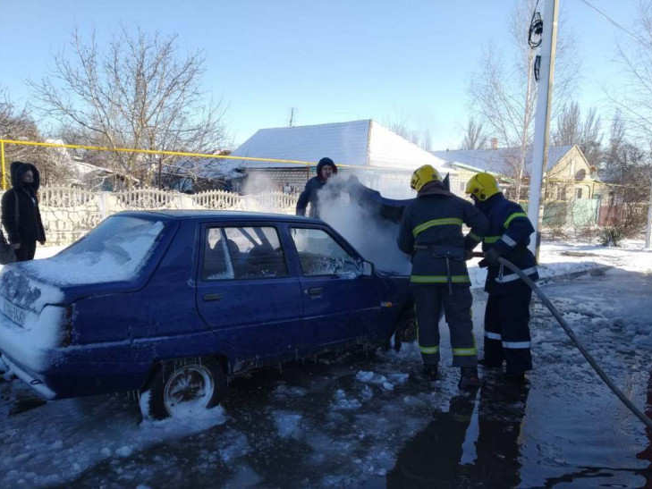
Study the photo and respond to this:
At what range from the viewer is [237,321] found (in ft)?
11.0

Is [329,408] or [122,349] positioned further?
[329,408]

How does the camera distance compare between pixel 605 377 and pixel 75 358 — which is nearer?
pixel 75 358

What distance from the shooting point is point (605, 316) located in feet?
22.6

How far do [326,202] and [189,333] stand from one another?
342cm

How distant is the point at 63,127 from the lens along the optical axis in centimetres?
1593

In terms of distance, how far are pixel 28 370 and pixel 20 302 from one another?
498 millimetres

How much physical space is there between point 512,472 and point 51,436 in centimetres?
293

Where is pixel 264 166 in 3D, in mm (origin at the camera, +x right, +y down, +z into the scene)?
(-2933, -3698, 22271)

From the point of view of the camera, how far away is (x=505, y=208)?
428cm

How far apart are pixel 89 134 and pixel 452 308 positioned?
1540 centimetres

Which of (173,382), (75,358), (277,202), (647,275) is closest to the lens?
(75,358)

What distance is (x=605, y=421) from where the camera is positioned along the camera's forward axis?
3.65 meters

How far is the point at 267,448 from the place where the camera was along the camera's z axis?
118 inches

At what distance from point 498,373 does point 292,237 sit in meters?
2.47

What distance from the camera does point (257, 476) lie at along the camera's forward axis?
2.71 metres

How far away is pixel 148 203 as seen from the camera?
1099cm

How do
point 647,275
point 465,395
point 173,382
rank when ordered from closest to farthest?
point 173,382 → point 465,395 → point 647,275

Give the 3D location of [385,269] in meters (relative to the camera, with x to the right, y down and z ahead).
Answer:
(0.68, 0.29, 5.39)

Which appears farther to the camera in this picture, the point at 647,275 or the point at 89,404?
the point at 647,275

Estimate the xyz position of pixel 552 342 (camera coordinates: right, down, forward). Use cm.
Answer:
(269, 117, 558)

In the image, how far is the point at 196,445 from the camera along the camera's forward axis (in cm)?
299

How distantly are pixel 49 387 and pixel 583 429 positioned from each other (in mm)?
3644
